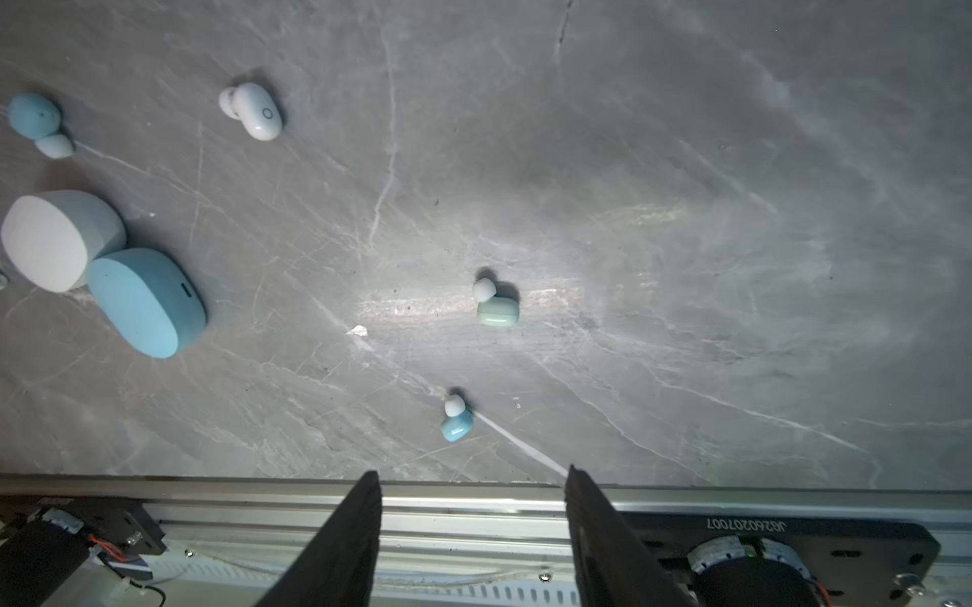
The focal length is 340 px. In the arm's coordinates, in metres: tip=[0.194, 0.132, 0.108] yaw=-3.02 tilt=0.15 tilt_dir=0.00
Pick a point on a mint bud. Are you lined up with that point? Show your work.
Mint bud: pixel (496, 307)
Going straight down, the gripper lands at: (504, 326)
Gap right in the picture ≈ -0.004 m
Gap up in the picture ≈ 0.009 m
Picture right, in the arm's axes = (cos(yaw), sin(yaw)) = (cos(-3.02), sin(-3.02)) = (-0.993, -0.121)
Picture up, in the arm's axes = (-sin(yaw), cos(yaw)) = (0.121, -0.993)
Move = gap right × picture right + gap up × picture up = -0.004 × (-0.993, -0.121) + 0.009 × (0.121, -0.993) = (0.005, -0.008) m
Goal = tip + move = (0.194, 0.132) + (0.005, -0.008) = (0.199, 0.124) m
Length of the move = √(0.005² + (-0.008)²) = 0.009 m
Lined up (within 0.02 m)? 0.009 < 0.02, so yes
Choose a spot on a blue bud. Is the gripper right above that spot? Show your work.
Blue bud: pixel (456, 423)
Going straight down, the gripper lands at: (504, 326)
Gap right in the picture ≈ -0.026 m
Gap up in the picture ≈ -0.067 m
Picture right, in the arm's axes = (cos(yaw), sin(yaw)) = (cos(-3.02), sin(-3.02)) = (-0.993, -0.121)
Picture up, in the arm's axes = (-sin(yaw), cos(yaw)) = (0.121, -0.993)
Move = gap right × picture right + gap up × picture up = -0.026 × (-0.993, -0.121) + (-0.067) × (0.121, -0.993) = (0.018, 0.070) m
Goal = tip + move = (0.194, 0.132) + (0.018, 0.070) = (0.212, 0.202) m
Length of the move = √(0.018² + 0.070²) = 0.072 m
Lined up (within 0.02 m)? 0.072 ≥ 0.02, so no
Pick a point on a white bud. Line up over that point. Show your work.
White bud: pixel (254, 113)
Going straight down, the gripper lands at: (504, 326)
Gap right in the picture ≈ -0.110 m
Gap up in the picture ≈ 0.089 m
Picture right, in the arm's axes = (cos(yaw), sin(yaw)) = (cos(-3.02), sin(-3.02)) = (-0.993, -0.121)
Picture up, in the arm's axes = (-sin(yaw), cos(yaw)) = (0.121, -0.993)
Move = gap right × picture right + gap up × picture up = -0.110 × (-0.993, -0.121) + 0.089 × (0.121, -0.993) = (0.120, -0.075) m
Goal = tip + move = (0.194, 0.132) + (0.120, -0.075) = (0.314, 0.057) m
Length of the move = √(0.120² + (-0.075)²) = 0.142 m
Lined up already (within 0.02 m)? 0.142 ≥ 0.02, so no
